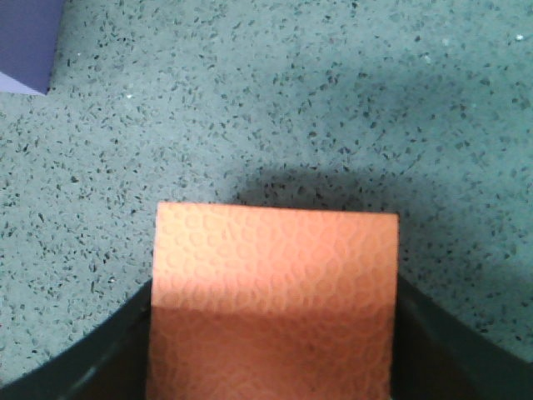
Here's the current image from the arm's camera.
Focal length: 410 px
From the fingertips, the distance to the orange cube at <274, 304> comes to 27 millimeters.
